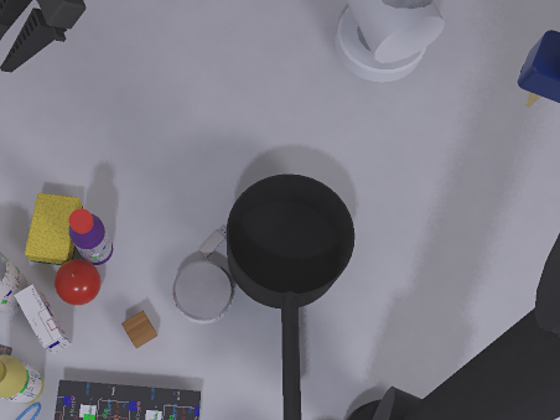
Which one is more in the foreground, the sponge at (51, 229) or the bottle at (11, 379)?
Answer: the bottle
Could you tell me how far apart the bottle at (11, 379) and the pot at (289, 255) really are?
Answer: approx. 421 mm
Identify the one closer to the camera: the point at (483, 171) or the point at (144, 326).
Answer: the point at (144, 326)
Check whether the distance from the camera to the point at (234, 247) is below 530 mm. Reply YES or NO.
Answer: NO
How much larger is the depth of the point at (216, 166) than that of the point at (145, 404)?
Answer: approx. 154 mm
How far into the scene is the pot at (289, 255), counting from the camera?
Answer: approx. 1043 mm
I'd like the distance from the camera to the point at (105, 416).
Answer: approx. 920 mm
